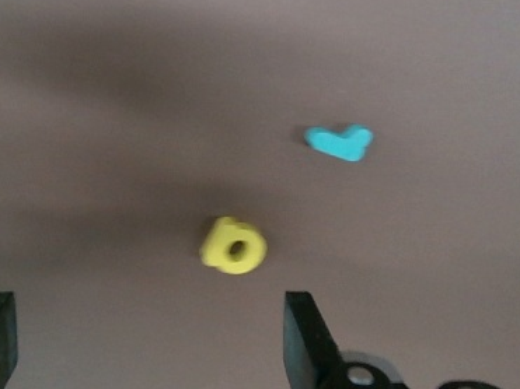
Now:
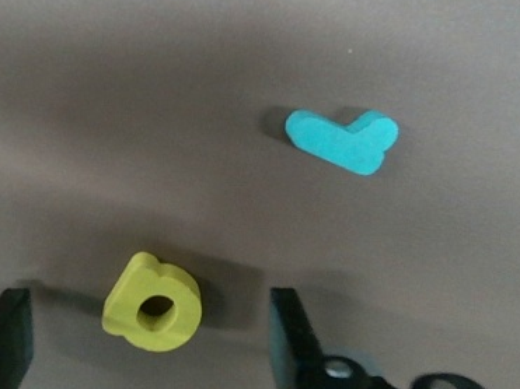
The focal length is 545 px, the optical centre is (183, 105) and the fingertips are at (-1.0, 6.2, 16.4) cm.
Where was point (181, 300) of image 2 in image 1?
[253, 242]
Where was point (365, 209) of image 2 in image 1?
[354, 181]
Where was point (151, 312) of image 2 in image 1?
[232, 250]
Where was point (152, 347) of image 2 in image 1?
[234, 271]
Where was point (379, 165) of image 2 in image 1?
[361, 156]
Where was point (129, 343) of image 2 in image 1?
[219, 270]
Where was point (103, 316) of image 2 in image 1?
[204, 255]
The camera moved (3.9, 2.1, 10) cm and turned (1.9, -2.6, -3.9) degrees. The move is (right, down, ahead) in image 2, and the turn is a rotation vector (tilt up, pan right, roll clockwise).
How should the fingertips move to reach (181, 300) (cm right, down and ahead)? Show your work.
Match in image 1: (253, 242)
Lens distortion: small
With the camera's turn undone = (253, 242) rotated by (-1.9, 2.6, 3.9) degrees = (269, 268)
Shift in x = 269 − 181 = 88 px
Pixels from centre = 269 − 183 = 86 px
Depth = (focal length × move right − pixels from centre × move ahead) ÷ shift = (545 × 3.9 − 86 × 10) ÷ 88 = (2125.5 − 860) ÷ 88 = 1265.5 ÷ 88 = 14.4 cm
Right of the camera = (x − centre x) × depth ÷ focal length = (181 − 183) × 14.4 ÷ 545 = -0.1 cm
Down from the camera = (y − centre y) × depth ÷ focal length = (300 − 105) × 14.4 ÷ 545 = 5.2 cm
From the fingertips = (right, down, depth) − fingertips = (-0.1, 5.2, 14.4) − (-1.0, 6.2, 16.4) = (0.9, -1.0, -2.0) cm
Between the fingers? maybe
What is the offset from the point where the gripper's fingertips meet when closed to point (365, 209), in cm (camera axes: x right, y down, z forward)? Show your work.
Match in image 1: (354, 181)
Lens distortion: small, but the shift is too small to rely on once the turn is undone
Estimated depth ≈ 15.0 cm
Right of the camera = (x − centre x) × depth ÷ focal length = (365 − 183) × 15.0 ÷ 545 = 5.0 cm
Down from the camera = (y − centre y) × depth ÷ focal length = (209 − 105) × 15.0 ÷ 545 = 2.9 cm
From the fingertips = (right, down, depth) − fingertips = (5.0, 2.9, 15.0) − (-1.0, 6.2, 16.4) = (6.0, -3.3, -1.4) cm
Between the fingers? no
